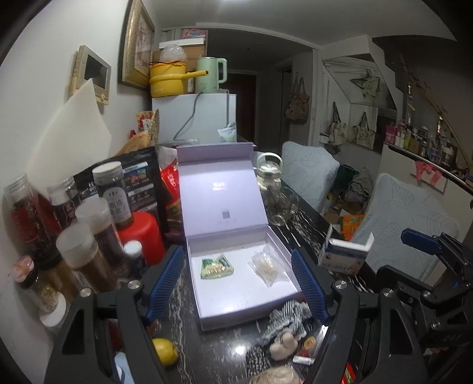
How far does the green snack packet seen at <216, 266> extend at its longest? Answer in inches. I'd guess 2.8 in.
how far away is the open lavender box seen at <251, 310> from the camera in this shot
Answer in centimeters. I'd estimate 27.5 cm.
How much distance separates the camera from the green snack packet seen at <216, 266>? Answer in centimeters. I'd say 40.6 cm.
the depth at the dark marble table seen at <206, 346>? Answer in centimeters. That's 24.4 cm.
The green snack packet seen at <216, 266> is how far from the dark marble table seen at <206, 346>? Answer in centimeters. Looks like 19.3 cm.
